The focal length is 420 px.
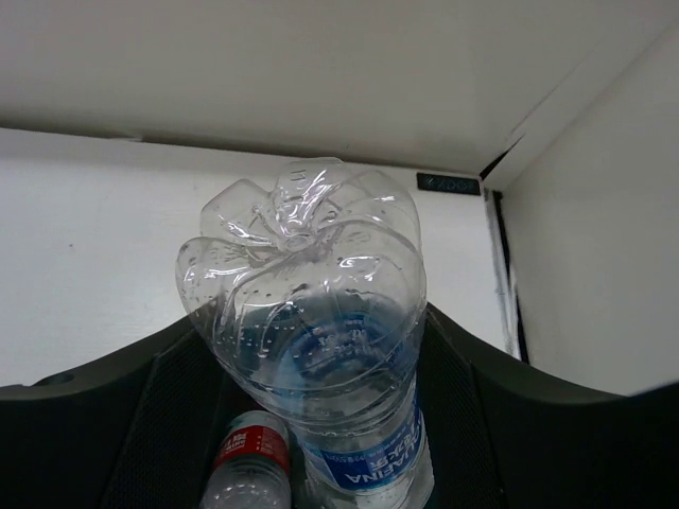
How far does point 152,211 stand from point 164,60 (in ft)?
0.64

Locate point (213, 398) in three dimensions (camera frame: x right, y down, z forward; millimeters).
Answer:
(-38, 41, 124)

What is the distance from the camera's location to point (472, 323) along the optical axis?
0.59 meters

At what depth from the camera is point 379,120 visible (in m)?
0.58

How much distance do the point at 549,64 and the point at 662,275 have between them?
0.27 m

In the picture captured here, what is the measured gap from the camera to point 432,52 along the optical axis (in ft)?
1.54

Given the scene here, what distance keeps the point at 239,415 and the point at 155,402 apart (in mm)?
306

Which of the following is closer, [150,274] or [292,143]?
[150,274]

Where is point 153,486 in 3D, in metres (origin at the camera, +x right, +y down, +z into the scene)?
(-0.039, 0.047, 0.086)

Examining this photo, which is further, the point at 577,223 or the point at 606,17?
the point at 577,223

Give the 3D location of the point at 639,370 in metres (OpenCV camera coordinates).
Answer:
(0.327, 0.120, 0.449)

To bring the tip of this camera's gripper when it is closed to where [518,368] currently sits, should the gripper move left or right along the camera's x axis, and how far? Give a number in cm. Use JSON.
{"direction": "right", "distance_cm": 4.4}

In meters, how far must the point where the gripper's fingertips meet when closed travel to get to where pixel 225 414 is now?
0.26

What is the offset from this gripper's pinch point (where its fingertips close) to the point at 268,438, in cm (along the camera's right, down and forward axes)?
(-5.0, 12.5, 17.9)

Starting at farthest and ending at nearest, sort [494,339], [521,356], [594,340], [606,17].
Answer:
1. [521,356]
2. [494,339]
3. [594,340]
4. [606,17]

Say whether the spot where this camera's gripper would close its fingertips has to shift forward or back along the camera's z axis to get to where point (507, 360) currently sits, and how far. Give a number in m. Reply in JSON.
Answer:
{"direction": "back", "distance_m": 0.057}

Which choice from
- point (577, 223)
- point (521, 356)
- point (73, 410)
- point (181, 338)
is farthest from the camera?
point (521, 356)

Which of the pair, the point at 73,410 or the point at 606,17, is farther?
the point at 606,17

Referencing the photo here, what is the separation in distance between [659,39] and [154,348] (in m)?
0.58

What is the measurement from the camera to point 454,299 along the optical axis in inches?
23.64

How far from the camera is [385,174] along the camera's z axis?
0.66 meters

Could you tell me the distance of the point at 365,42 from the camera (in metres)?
0.46

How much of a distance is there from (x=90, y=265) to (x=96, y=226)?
5.5cm

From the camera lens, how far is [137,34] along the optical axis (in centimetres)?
44.5

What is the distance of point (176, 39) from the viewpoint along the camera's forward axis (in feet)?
1.48

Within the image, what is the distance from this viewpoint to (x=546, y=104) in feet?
1.77

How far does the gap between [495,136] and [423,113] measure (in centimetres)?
12.3
